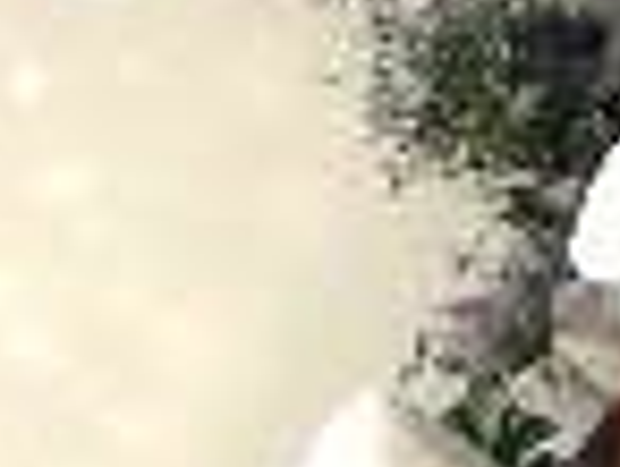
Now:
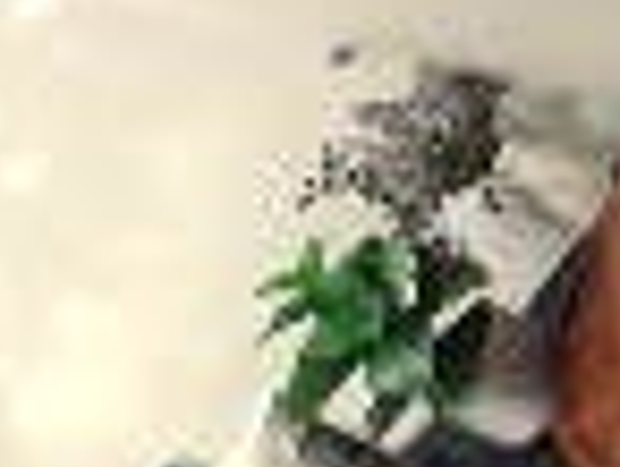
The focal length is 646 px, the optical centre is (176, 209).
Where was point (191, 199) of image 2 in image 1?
[283, 375]
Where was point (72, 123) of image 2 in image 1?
[183, 304]
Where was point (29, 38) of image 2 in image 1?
[156, 229]
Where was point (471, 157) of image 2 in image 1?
[534, 341]
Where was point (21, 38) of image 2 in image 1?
[148, 228]
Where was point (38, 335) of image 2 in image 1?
out of view
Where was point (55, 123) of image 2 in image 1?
[167, 303]
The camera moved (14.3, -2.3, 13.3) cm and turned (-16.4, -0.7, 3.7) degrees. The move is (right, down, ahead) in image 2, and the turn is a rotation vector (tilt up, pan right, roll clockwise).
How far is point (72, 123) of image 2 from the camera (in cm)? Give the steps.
Match in image 1: (183, 304)
Lens distortion: small
With the camera's turn undone = (183, 304) rotated by (16.4, 0.7, -3.7) degrees = (191, 117)
Disparity in x = 191 - 72 = 119 px
Pixels from centre = 191 - 176 = 15 px
Depth = (focal length × move right - pixels from centre × move ahead) / disparity = (646 × 14.3 - 15 × 13.3) / 119 = (9237.8 - 199.5) / 119 = 9038.3 / 119 = 76.0 cm
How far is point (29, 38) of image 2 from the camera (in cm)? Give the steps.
Match in image 1: (156, 229)
Lens distortion: too large to triangulate
Depth by eye ≈ 70.7 cm
